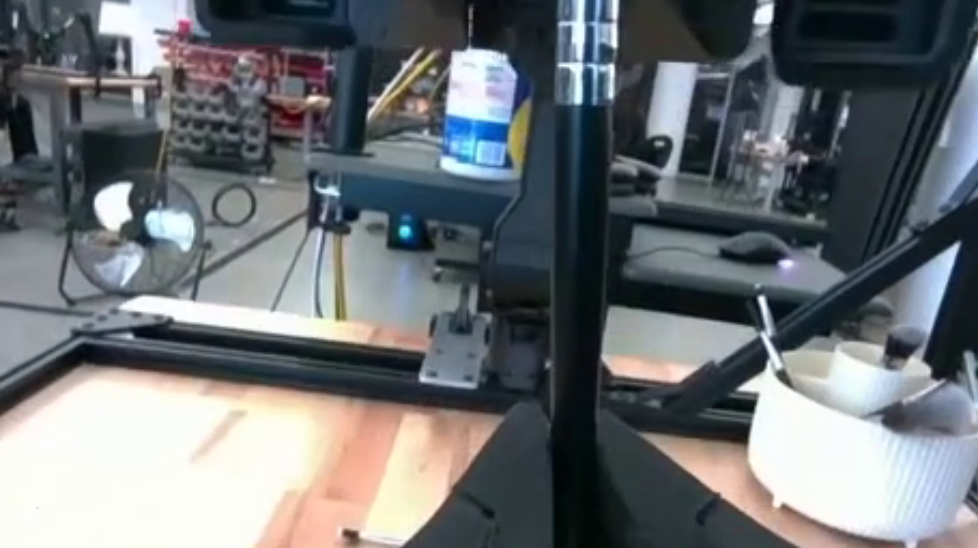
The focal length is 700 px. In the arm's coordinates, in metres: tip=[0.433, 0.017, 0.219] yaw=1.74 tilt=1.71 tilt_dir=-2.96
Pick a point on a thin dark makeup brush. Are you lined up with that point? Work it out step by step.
Thin dark makeup brush: at (572, 183)
Spot straight below the gripper: below the picture
Gap right in the picture ≈ -0.008 m
Gap up in the picture ≈ -0.015 m (measured in the arm's xy plane; from this camera angle, the point appears above the landing spot)
Picture right, in the arm's axes = (cos(yaw), sin(yaw)) = (cos(1.74), sin(1.74)) = (-0.168, 0.986)
Picture up, in the arm's axes = (-sin(yaw), cos(yaw)) = (-0.986, -0.168)
Move = gap right * picture right + gap up * picture up = -0.008 * (-0.168, 0.986) + (-0.015) * (-0.986, -0.168) = (0.016, -0.005) m
Target = tip + move = (0.433, 0.017) + (0.016, -0.005) = (0.449, 0.012) m
Length of the move = sqrt(0.016^2 + (-0.005)^2) = 0.017 m
Lined up (within 0.02 m)? 0.017 < 0.02, so yes
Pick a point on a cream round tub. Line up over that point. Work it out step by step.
Cream round tub: at (869, 452)
Spot straight below the gripper: below the picture
Gap right in the picture ≈ 0.230 m
Gap up in the picture ≈ 0.304 m
Picture right, in the arm's axes = (cos(yaw), sin(yaw)) = (cos(1.74), sin(1.74)) = (-0.168, 0.986)
Picture up, in the arm's axes = (-sin(yaw), cos(yaw)) = (-0.986, -0.168)
Move = gap right * picture right + gap up * picture up = 0.230 * (-0.168, 0.986) + 0.304 * (-0.986, -0.168) = (-0.338, 0.176) m
Target = tip + move = (0.433, 0.017) + (-0.338, 0.176) = (0.095, 0.193) m
Length of the move = sqrt((-0.338)^2 + 0.176^2) = 0.381 m
Lined up already (within 0.02 m)? 0.381 >= 0.02, so no
